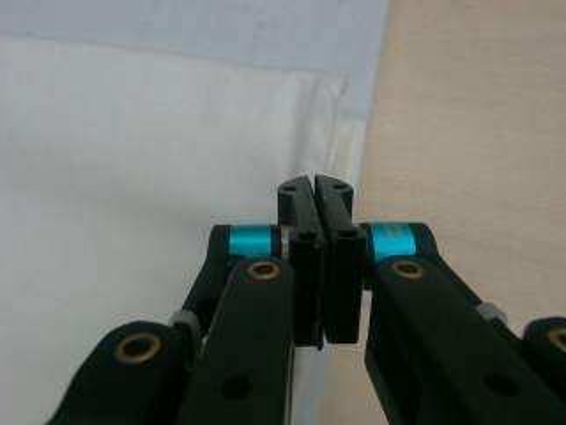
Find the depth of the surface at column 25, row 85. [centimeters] ~18.3 cm
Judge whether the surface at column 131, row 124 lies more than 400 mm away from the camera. nope
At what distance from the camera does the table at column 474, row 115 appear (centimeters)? ~19.6 cm
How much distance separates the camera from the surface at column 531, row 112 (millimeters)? ~196 mm
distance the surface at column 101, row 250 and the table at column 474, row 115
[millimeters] ~185 mm
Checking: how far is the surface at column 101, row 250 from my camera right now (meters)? ~0.147 m
